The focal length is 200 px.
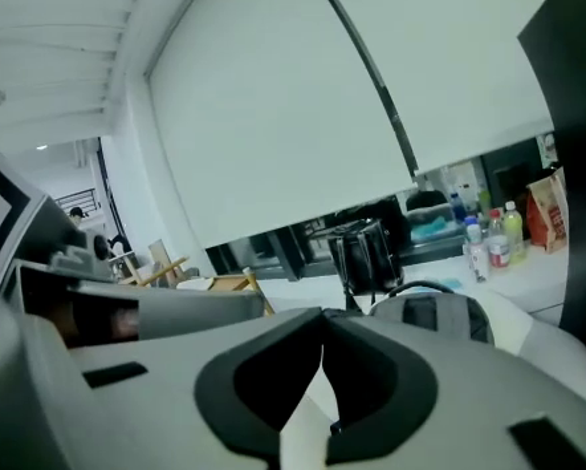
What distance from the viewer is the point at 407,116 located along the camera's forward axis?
51.6 cm

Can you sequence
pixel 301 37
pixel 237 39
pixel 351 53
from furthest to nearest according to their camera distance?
pixel 237 39 → pixel 301 37 → pixel 351 53

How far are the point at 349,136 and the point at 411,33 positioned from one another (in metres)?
0.424

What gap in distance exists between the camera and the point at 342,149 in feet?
2.272

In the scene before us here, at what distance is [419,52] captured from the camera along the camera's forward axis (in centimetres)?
39.9

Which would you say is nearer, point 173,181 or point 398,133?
point 398,133

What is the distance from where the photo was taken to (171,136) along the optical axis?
139.0 centimetres

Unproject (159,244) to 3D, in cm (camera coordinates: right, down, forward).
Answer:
(-129.9, 12.0, 182.4)

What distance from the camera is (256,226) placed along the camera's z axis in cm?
114.5

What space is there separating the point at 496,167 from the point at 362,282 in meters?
0.967

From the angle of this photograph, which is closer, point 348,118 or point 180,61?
point 348,118

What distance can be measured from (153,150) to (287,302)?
1.641m

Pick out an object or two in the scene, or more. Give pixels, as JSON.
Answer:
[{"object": "backpack", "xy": [439, 315]}]

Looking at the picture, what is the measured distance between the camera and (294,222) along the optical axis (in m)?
0.965

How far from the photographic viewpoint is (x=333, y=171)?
750 millimetres

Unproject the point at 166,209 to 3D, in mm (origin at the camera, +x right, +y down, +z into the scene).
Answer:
(-1055, -191, 1549)

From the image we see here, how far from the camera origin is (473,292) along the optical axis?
450 millimetres

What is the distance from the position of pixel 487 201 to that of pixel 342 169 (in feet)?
2.443
